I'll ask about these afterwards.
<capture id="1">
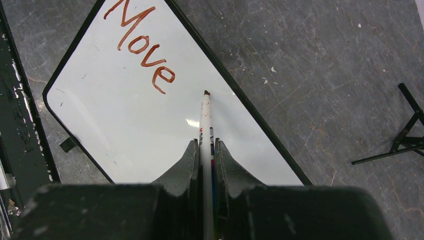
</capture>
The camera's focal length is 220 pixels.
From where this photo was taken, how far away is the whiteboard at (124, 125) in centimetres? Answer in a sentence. Seen from the camera, the whiteboard at (124, 125) lies at a depth of 23.2 cm.
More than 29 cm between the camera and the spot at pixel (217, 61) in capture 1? No
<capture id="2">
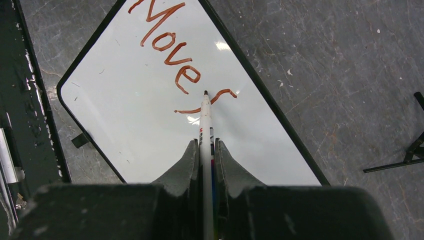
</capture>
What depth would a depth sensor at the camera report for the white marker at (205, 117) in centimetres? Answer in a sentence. Looking through the camera, the white marker at (205, 117) is about 15.8 cm away.
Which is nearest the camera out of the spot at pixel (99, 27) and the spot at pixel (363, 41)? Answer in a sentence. Between the spot at pixel (363, 41) and the spot at pixel (99, 27), the nearer to the camera turns out to be the spot at pixel (99, 27).
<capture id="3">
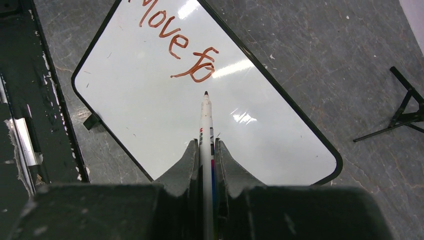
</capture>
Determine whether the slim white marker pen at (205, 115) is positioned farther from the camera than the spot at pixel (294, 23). No
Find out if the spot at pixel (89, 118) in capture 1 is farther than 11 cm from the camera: Yes
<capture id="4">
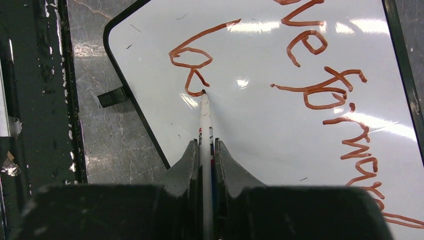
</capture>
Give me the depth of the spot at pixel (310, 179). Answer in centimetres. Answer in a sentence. In camera coordinates, the spot at pixel (310, 179) has a depth of 18.1 cm.
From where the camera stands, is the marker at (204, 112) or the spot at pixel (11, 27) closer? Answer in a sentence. Between the marker at (204, 112) and the spot at pixel (11, 27), the one more in the foreground is the marker at (204, 112).
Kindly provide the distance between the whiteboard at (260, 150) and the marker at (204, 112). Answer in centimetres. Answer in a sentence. The real-world distance between the whiteboard at (260, 150) and the marker at (204, 112) is approximately 6.2 cm.
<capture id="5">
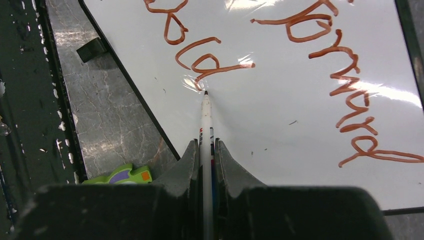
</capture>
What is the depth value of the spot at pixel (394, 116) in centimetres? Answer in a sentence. The spot at pixel (394, 116) sits 15.0 cm from the camera.
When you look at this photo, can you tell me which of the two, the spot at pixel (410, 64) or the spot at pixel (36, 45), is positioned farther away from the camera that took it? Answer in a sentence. Seen from the camera, of the spot at pixel (410, 64) and the spot at pixel (36, 45) the further one is the spot at pixel (36, 45).
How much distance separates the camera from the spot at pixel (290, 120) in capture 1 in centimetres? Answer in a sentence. The camera depth at the spot at pixel (290, 120) in capture 1 is 36.4 cm.
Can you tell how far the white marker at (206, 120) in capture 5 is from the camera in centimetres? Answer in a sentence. In camera coordinates, the white marker at (206, 120) in capture 5 has a depth of 15.5 cm.
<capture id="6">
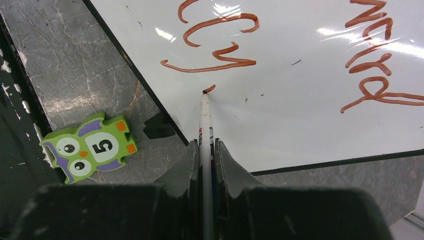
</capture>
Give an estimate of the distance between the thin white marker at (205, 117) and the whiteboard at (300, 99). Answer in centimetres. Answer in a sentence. The thin white marker at (205, 117) and the whiteboard at (300, 99) are 7.2 cm apart.
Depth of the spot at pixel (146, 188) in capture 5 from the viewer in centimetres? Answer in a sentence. The spot at pixel (146, 188) in capture 5 appears at a camera distance of 3.4 cm.
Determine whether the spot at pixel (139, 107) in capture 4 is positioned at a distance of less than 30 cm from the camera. Yes
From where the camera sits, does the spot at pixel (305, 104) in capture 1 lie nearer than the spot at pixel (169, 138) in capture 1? No
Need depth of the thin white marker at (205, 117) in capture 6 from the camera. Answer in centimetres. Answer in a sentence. The distance between the lens and the thin white marker at (205, 117) in capture 6 is 15.7 cm.
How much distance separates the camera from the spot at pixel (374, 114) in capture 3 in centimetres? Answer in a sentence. The spot at pixel (374, 114) in capture 3 has a depth from the camera of 42.3 cm.
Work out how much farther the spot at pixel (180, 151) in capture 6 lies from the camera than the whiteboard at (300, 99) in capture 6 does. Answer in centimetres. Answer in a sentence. Seen from the camera, the spot at pixel (180, 151) in capture 6 lies further off than the whiteboard at (300, 99) in capture 6 by about 9.1 cm.
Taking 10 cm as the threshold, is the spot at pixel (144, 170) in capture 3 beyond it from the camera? Yes
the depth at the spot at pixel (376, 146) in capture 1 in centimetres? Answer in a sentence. The spot at pixel (376, 146) in capture 1 has a depth from the camera of 39.9 cm.
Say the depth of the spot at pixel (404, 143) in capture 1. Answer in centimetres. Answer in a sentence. The z-distance from the camera to the spot at pixel (404, 143) in capture 1 is 38.7 cm.
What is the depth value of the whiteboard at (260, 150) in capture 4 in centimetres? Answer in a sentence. The distance from the camera to the whiteboard at (260, 150) in capture 4 is 18.6 cm.
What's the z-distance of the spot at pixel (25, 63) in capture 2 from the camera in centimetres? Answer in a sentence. Seen from the camera, the spot at pixel (25, 63) in capture 2 lies at a depth of 27.4 cm.
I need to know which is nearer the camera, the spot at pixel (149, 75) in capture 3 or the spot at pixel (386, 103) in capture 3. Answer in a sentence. The spot at pixel (149, 75) in capture 3 and the spot at pixel (386, 103) in capture 3 differ in depth, and the closer of them is the spot at pixel (149, 75) in capture 3.
